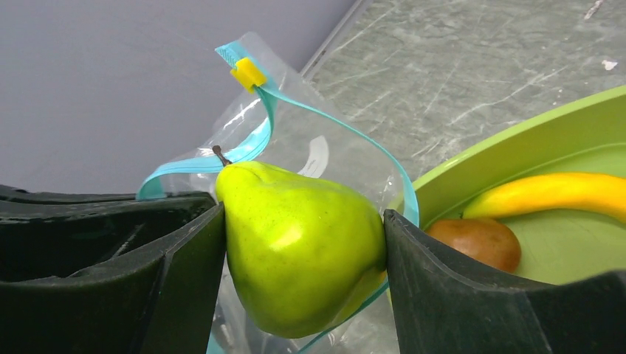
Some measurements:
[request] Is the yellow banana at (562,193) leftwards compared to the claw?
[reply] no
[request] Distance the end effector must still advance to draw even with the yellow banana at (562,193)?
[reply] Still 8.0 cm.
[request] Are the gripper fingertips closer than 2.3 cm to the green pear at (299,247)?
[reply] no
